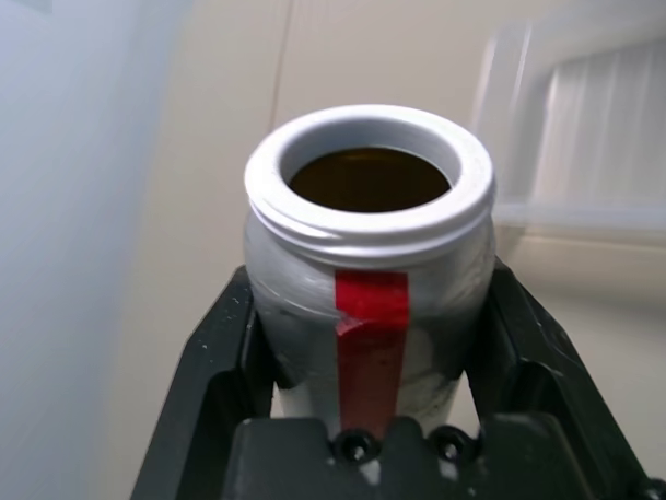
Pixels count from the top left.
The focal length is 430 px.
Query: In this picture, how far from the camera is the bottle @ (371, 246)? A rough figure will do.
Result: 7 centimetres.
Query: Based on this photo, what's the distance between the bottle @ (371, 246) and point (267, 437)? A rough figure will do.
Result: 3 centimetres.
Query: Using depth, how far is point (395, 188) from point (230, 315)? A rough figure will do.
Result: 5 centimetres.
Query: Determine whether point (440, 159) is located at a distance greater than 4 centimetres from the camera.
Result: Yes.
